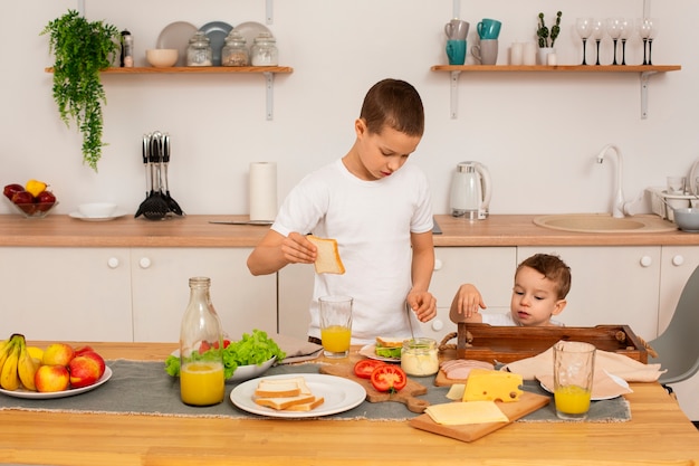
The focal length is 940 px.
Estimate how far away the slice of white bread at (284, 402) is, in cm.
173.8
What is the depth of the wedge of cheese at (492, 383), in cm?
177.5
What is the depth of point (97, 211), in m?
3.859
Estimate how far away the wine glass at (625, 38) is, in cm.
384.0
